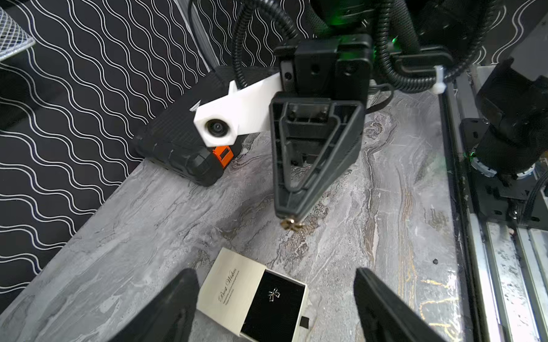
[INFO] sensor-to-marbled table at <113, 261> distance: 40.3 centimetres
[INFO] sensor-to-pulled-out drawer at <267, 314> distance: 26.4 centimetres
[INFO] sensor-to-cream jewelry box at <232, 290> distance: 28.2 centimetres
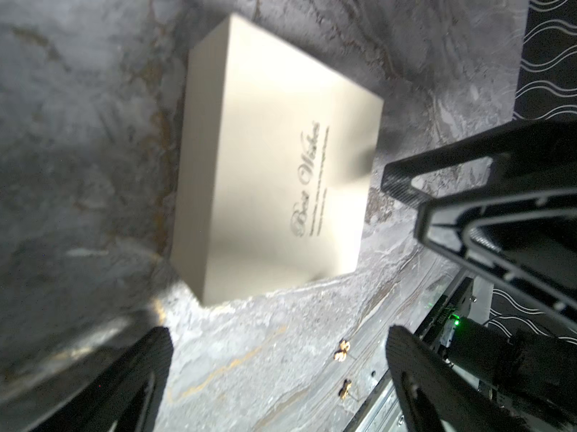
[INFO] sensor-to-earrings at <342, 346> distance: 20.2 centimetres
[INFO] sensor-to-pixel <422, 275> distance: 29.1 centimetres
[INFO] sensor-to-pixel <362, 253> distance: 19.5 centimetres
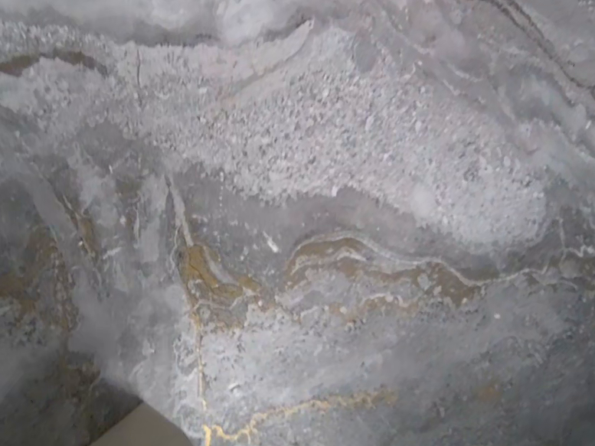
[INFO] sensor-to-pixel <25, 136> distance: 13.8 centimetres
[INFO] sensor-to-pixel <553, 196> distance: 25.4 centimetres
[INFO] sensor-to-pixel <537, 290> distance: 24.3 centimetres
